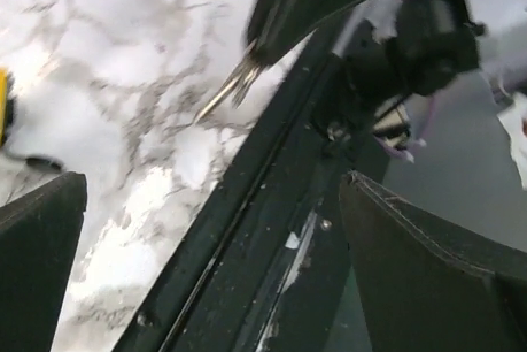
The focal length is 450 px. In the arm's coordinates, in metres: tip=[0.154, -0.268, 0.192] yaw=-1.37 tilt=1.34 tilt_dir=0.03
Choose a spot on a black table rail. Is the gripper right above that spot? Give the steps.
Black table rail: pixel (239, 222)
Where the gripper would land: (57, 246)
Error right in the picture ≈ 0.144 m
Error up in the picture ≈ 0.032 m
Picture right, in the arm's axes = (cos(yaw), sin(yaw)) = (cos(-1.37), sin(-1.37)) = (0.199, -0.980)
Picture up, in the arm's axes = (-sin(yaw), cos(yaw)) = (0.980, 0.199)
Move = error right × picture right + error up × picture up = 0.144 × (0.199, -0.980) + 0.032 × (0.980, 0.199) = (0.060, -0.135) m
Target = tip + move = (0.154, -0.268) + (0.060, -0.135) = (0.214, -0.403) m
Distance to move = √(0.060² + (-0.135)²) = 0.148 m
Lined up (within 0.02 m)? 0.148 ≥ 0.02, so no
